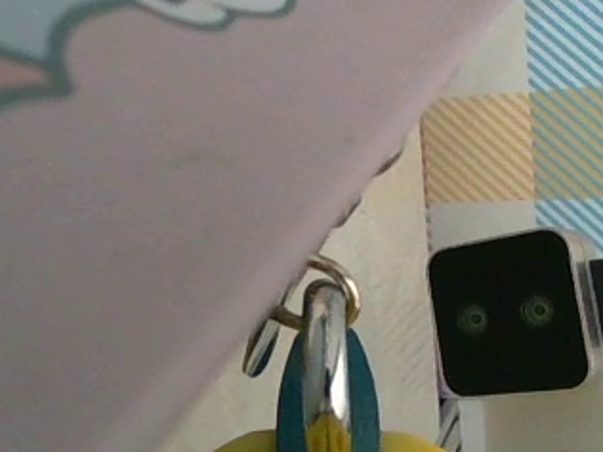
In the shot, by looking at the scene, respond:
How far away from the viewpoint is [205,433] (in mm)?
288

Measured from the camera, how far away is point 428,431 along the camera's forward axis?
57.8cm

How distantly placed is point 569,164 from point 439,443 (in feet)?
0.813

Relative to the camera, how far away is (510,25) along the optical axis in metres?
0.583

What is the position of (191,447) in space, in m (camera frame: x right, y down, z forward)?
(-0.040, 0.081, 0.280)

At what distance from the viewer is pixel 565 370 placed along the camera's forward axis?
183 mm

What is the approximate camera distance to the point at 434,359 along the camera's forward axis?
59.2 centimetres

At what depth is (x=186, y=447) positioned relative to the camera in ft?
0.908

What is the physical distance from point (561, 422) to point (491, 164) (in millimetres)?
447

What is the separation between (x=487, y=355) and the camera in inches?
7.67

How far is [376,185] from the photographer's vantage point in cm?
47.3

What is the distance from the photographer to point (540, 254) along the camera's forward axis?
0.624 ft

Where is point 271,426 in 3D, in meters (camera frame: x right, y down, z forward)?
(-0.013, 0.089, 0.336)

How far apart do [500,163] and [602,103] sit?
3.58 inches

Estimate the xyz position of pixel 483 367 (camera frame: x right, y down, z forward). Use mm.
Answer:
(48, 37, 195)
